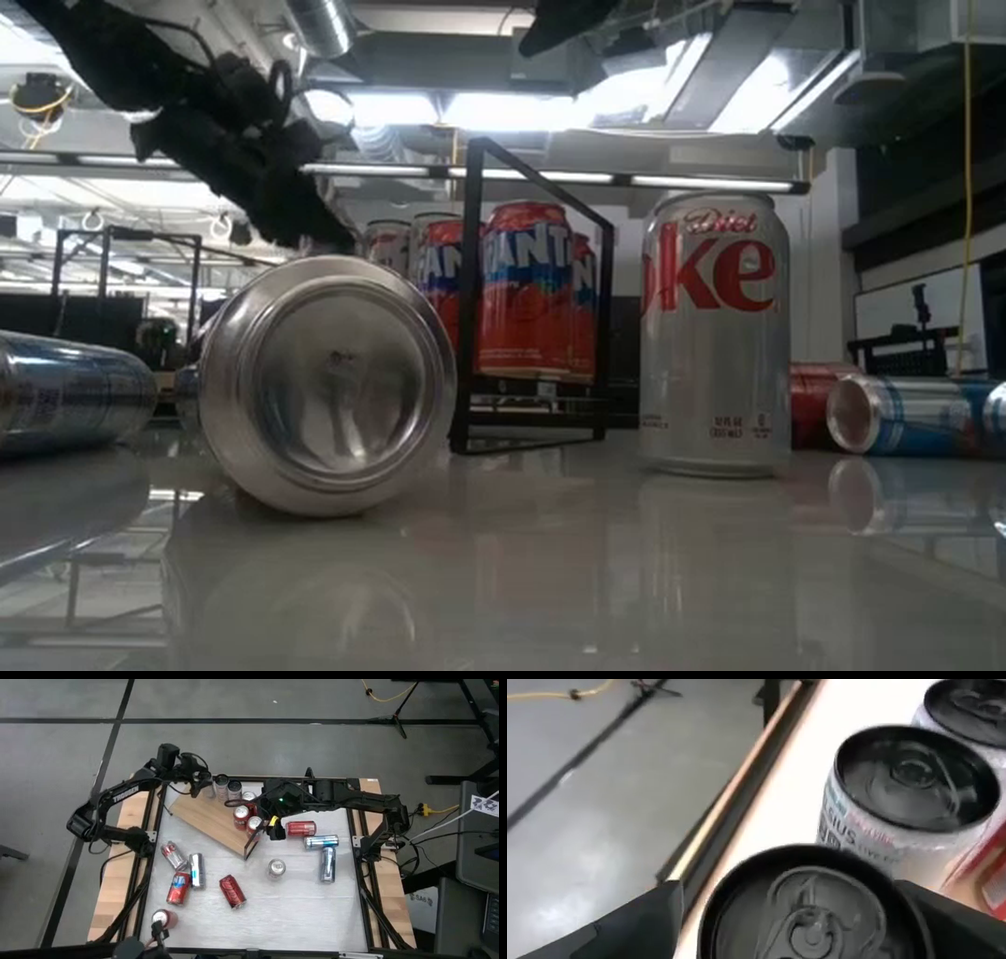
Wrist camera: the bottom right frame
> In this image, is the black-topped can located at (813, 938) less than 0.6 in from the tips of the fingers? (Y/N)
N.
